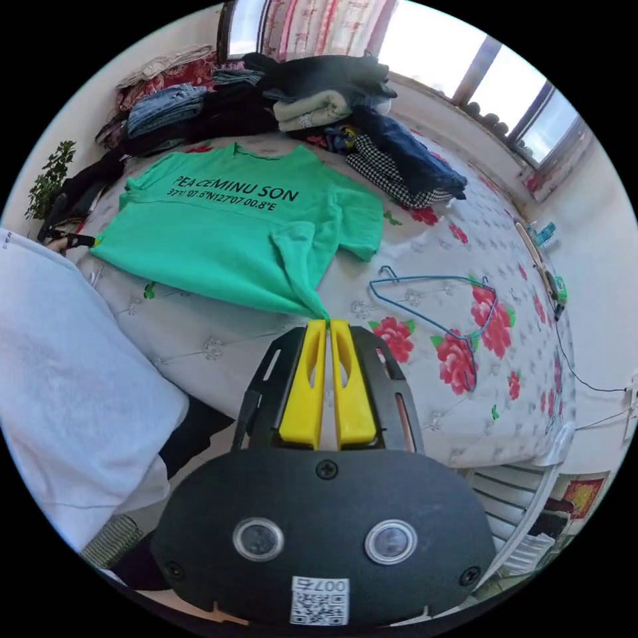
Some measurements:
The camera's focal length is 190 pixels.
From the lens, the bed at (412, 372) is about 32.7 cm away.
The distance from the camera to the green shirt at (226, 226) is 33.8 cm.
Pixel (222, 365) sits 27.4 cm from the camera.
The distance from the camera to pixel (168, 210) is 33.5 cm.
The estimated distance from the green shirt at (226, 226) to the bed at (412, 372) is 48.3 cm.
Of pixel (324, 183) and pixel (299, 474), the one farther from the camera is pixel (324, 183).
Of pixel (453, 428) and pixel (325, 198), the one farther from the camera is pixel (325, 198).
Looking through the camera, pixel (430, 325) is about 36.3 cm away.
